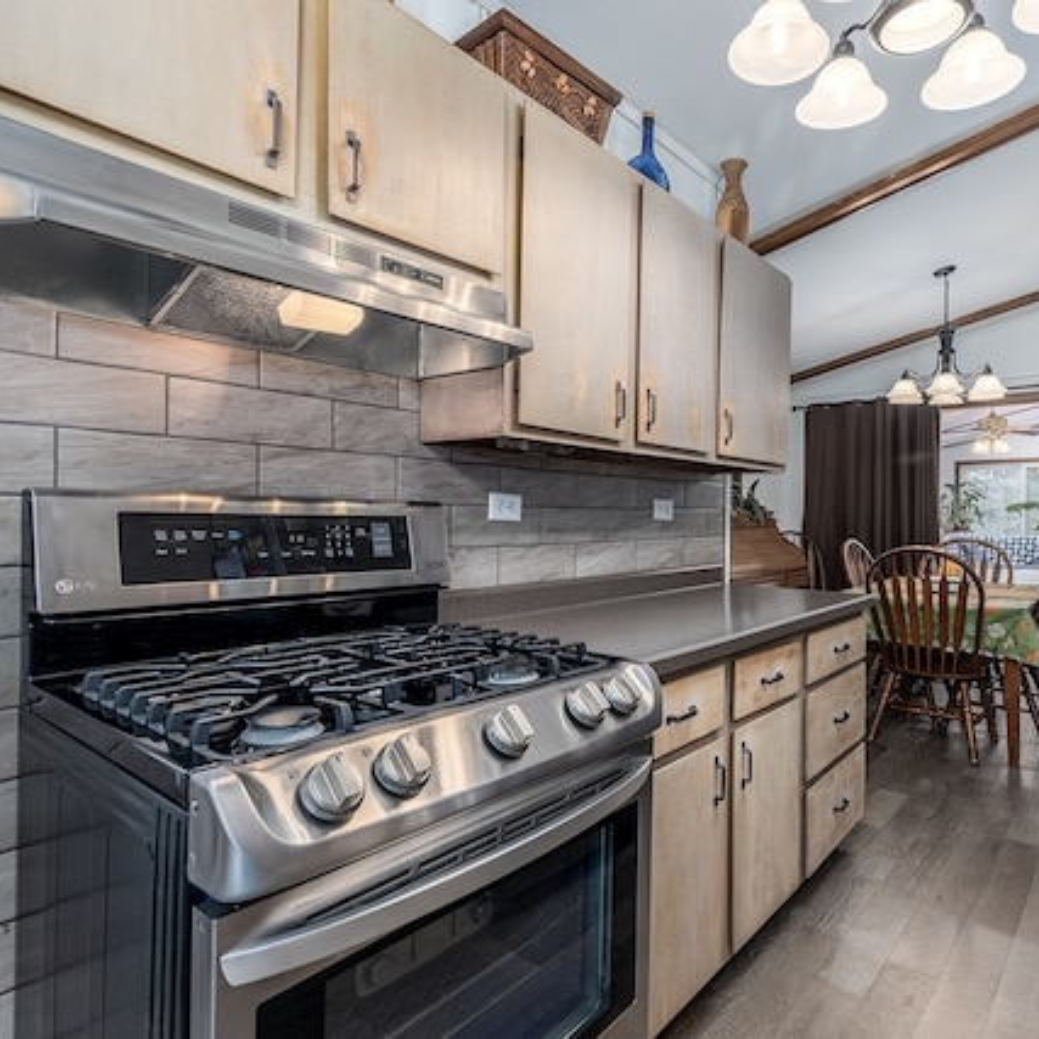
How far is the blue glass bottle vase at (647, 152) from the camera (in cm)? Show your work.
Edge pixels: (648, 111), (667, 192)
True span ≈ 24.6 cm
Apparent span = √((667 - 648)² + (192 - 111)²) = 83 px
Focal length ≈ 710 px
Depth = focal length × true span / apparent span = 710 × 24.6 / 83 = 210.4 cm
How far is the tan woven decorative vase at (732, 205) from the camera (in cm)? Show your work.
Edge pixels: (733, 156), (733, 237)
True span ≈ 29.7 cm
Apparent span = 237 - 156 = 81 px
Depth = focal length × true span / apparent span = 710 × 29.7 / 81 = 260.3 cm
